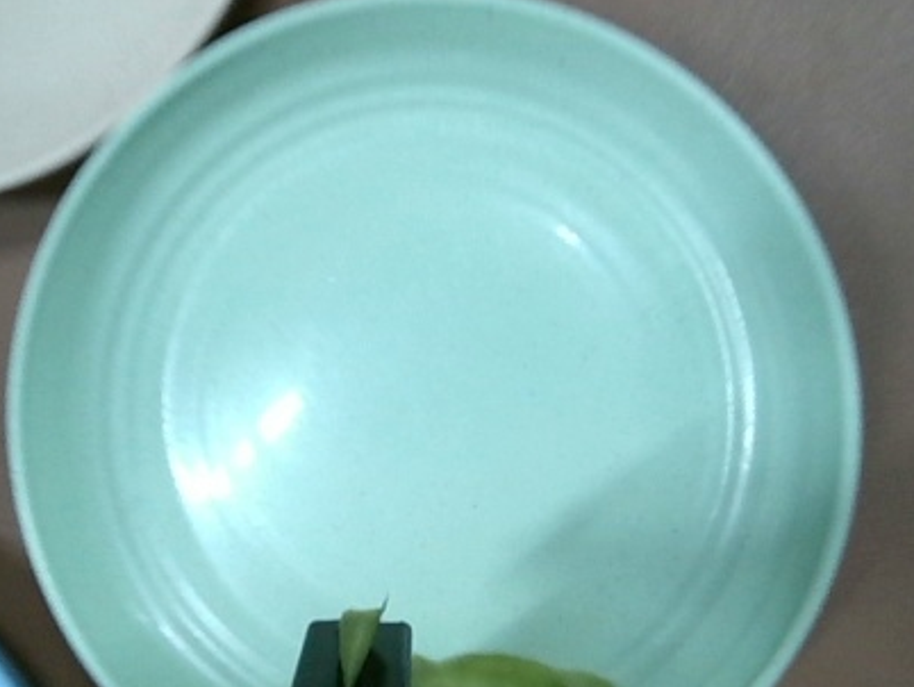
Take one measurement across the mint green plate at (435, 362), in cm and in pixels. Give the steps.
True size ≈ 19.3 cm
Opposite edges: (9, 374), (855, 367)
Apparent size = √((855 - 9)² + (374 - 367)²) = 846 px
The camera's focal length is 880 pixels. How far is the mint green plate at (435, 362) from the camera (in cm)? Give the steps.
Depth = focal length × true size / apparent size = 880 × 19.3 / 846 = 20.1 cm
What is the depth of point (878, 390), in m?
0.20
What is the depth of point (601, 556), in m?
0.21
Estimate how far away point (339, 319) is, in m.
0.22
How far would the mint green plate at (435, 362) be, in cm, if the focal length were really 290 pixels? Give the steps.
Depth = focal length × true size / apparent size = 290 × 19.3 / 846 = 6.6 cm
